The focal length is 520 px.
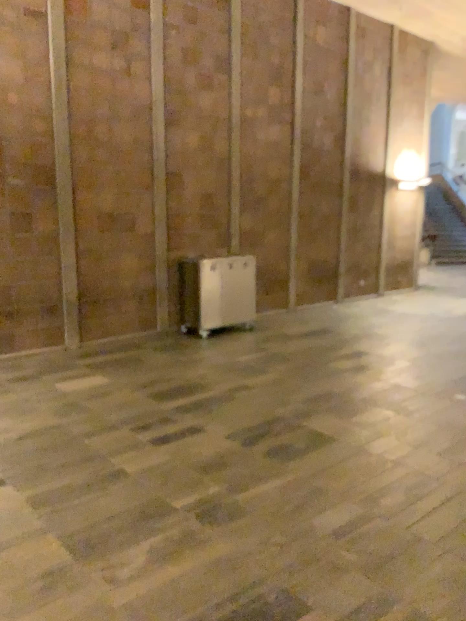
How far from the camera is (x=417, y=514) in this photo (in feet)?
9.07

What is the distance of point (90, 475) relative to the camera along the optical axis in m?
3.13

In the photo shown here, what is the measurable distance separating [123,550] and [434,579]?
1.39 m

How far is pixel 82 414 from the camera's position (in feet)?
13.3

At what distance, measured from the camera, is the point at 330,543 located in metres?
2.51

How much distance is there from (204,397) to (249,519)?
1.83 meters

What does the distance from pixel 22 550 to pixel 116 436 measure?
127cm

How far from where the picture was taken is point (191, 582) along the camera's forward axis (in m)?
2.23

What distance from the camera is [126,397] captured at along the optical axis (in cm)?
443

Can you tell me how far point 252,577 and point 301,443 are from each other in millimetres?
1390

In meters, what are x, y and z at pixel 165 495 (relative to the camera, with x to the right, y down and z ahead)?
(-0.38, 1.04, 2.92)

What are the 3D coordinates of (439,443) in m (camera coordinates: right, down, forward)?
(1.41, 0.93, 3.60)

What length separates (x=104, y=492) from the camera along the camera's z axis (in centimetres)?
294

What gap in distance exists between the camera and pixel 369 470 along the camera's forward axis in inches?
127

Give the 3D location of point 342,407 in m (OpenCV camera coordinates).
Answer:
(0.88, 0.80, 4.24)

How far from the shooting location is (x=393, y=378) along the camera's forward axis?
4914mm
